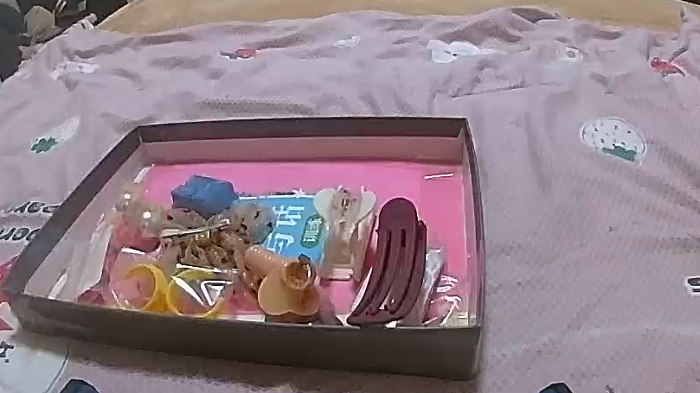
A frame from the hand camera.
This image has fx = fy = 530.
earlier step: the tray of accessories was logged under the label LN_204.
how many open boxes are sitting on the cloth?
just one
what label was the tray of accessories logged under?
LN_204
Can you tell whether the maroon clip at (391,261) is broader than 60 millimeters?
no
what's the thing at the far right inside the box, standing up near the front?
it's a dark maroon hair clip.
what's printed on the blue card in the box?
white lettering
